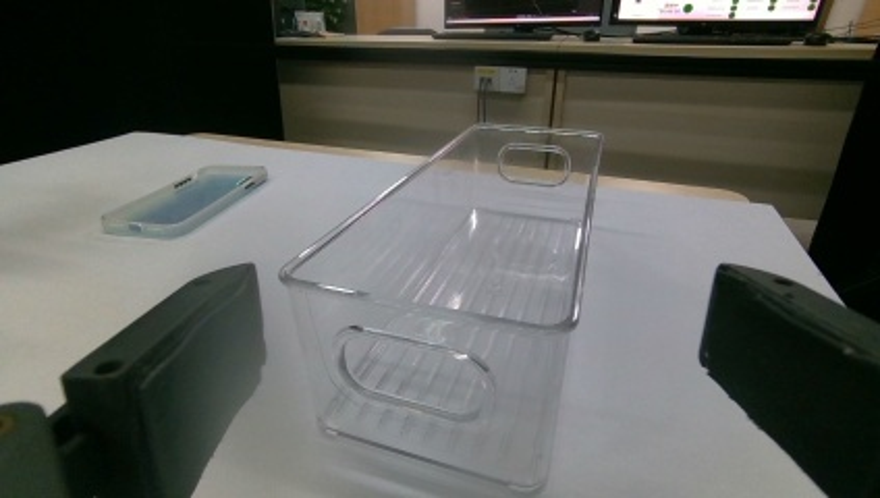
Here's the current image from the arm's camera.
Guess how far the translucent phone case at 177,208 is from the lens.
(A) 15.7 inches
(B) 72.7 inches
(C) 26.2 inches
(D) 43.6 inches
A
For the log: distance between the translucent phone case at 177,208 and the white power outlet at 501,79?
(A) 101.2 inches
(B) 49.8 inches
B
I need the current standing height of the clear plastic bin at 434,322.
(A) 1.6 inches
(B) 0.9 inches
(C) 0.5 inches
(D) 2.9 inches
D
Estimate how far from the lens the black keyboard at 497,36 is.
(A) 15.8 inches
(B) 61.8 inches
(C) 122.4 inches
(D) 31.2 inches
B
